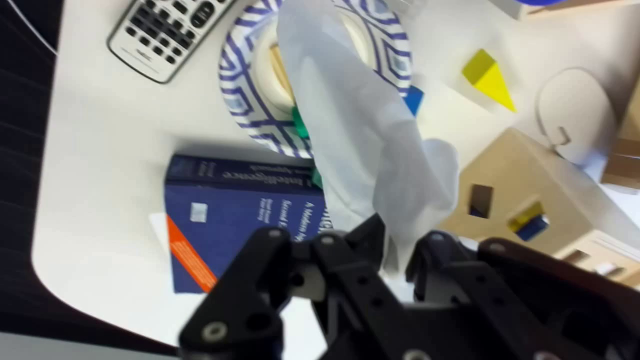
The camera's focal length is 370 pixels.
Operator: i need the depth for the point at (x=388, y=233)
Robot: 143 mm.
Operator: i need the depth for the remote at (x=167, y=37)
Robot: 273 mm.
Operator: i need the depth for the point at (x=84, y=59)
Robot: 301 mm.
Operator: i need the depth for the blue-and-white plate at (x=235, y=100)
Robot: 298 mm.
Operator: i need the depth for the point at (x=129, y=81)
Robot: 314 mm.
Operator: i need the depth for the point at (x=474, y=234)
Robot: 372 mm.
